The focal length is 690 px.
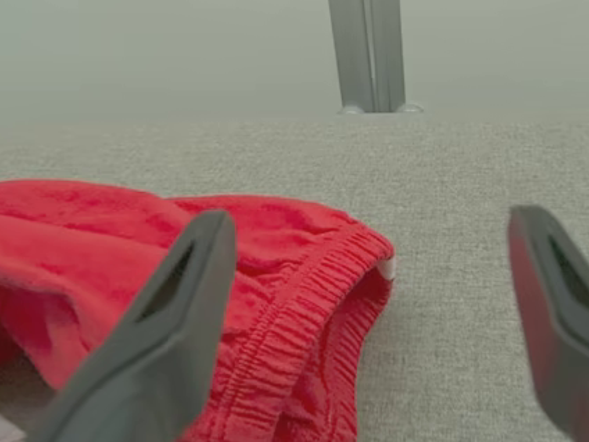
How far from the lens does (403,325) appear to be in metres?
0.27

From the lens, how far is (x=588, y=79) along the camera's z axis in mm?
697

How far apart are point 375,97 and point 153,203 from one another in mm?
536

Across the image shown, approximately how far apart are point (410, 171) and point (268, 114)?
1.501 feet

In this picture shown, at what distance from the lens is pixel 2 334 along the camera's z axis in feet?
0.86

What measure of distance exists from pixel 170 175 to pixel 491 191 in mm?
185

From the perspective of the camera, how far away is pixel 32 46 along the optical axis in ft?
2.74

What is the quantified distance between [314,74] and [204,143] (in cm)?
35.5

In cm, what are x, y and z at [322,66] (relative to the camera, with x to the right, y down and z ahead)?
(3.2, -17.4, 76.1)

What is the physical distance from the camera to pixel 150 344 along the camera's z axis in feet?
0.28

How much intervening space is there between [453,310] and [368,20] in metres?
0.51

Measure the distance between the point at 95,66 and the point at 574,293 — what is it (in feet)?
2.67

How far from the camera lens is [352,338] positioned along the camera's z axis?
0.25m

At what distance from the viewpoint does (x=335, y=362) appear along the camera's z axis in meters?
0.23

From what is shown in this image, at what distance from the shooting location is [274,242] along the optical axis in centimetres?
24.3

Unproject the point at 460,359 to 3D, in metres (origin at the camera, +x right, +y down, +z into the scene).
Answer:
(0.062, 0.051, 0.255)

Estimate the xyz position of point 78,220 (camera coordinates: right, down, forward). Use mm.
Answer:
(-80, 0, 261)

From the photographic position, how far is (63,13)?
798 mm
